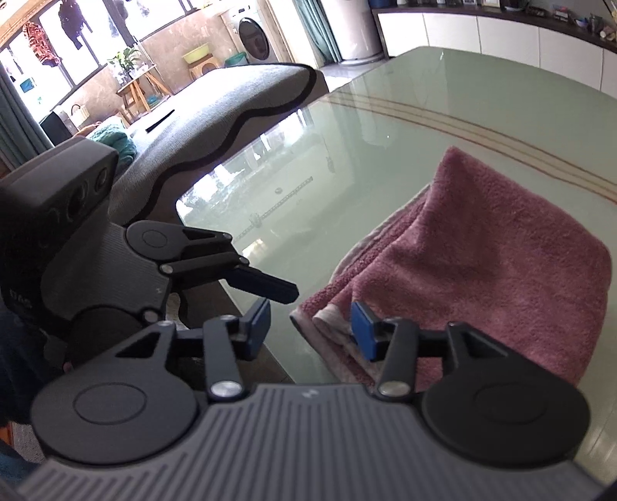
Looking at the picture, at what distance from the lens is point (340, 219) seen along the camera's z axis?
0.283 meters

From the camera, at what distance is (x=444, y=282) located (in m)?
0.185

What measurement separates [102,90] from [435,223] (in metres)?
3.310

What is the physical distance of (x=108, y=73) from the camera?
78.86 inches

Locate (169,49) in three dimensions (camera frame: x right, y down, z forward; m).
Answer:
(-1.503, -2.050, 2.243)

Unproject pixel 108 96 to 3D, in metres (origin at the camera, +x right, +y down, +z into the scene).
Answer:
(-2.101, -1.509, 2.123)

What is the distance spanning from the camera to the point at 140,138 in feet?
3.120

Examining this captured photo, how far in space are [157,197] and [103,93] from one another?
2.646 metres

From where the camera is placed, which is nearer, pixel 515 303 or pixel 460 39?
pixel 515 303

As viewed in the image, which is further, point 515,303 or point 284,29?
point 284,29

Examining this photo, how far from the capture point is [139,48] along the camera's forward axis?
2044 millimetres

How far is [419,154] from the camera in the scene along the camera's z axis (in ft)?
0.993

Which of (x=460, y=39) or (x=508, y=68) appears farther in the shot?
(x=460, y=39)

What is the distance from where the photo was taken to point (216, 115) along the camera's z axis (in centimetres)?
75.5

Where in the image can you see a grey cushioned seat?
(230, 108)

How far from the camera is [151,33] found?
2.074 metres

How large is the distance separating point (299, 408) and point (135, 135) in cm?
136.3

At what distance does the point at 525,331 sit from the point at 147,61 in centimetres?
322.7

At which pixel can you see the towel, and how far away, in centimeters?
(482, 250), 18.6 centimeters
